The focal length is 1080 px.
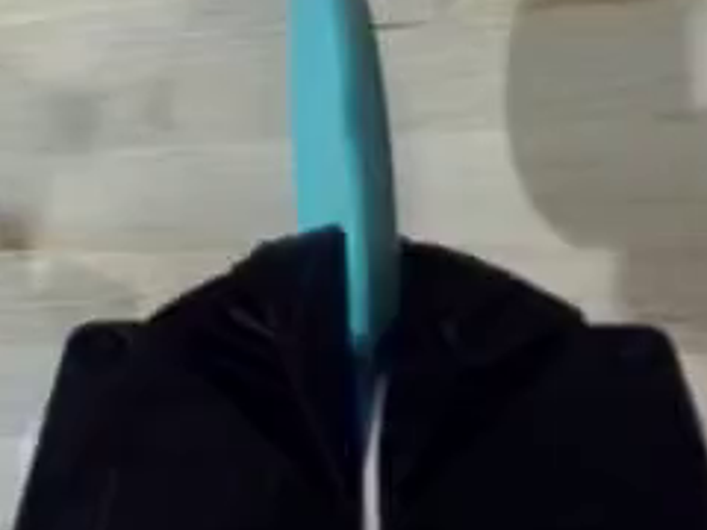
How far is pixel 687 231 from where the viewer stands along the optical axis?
410 mm

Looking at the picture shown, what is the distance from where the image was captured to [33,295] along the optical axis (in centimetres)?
51.3

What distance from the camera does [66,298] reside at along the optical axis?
50.8cm

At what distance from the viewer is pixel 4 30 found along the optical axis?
1.630 ft

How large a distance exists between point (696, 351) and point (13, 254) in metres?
0.311

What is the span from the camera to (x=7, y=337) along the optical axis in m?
0.522

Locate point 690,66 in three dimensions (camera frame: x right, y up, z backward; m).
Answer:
(0.127, 0.075, -0.400)

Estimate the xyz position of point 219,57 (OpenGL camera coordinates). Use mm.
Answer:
(-58, 91, -463)

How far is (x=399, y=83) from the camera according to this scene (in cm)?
43.8

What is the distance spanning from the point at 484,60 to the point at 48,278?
230 mm

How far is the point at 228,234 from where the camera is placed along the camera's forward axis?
475 mm

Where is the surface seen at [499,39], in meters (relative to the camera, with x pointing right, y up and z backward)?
(0.058, 0.090, -0.422)

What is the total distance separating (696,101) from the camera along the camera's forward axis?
1.317ft

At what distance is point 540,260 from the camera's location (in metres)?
0.431
